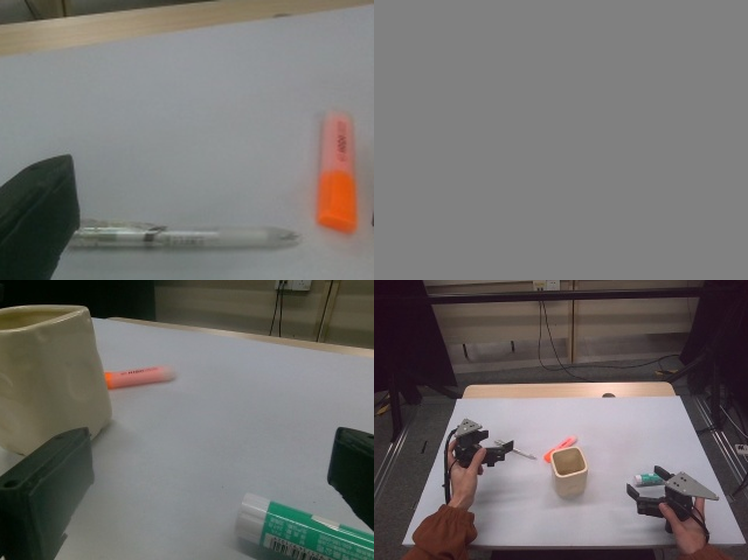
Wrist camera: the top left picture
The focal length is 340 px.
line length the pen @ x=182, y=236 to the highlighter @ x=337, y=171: 12.2 cm
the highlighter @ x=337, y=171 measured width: 2.3 cm
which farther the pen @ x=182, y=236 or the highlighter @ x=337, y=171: The highlighter
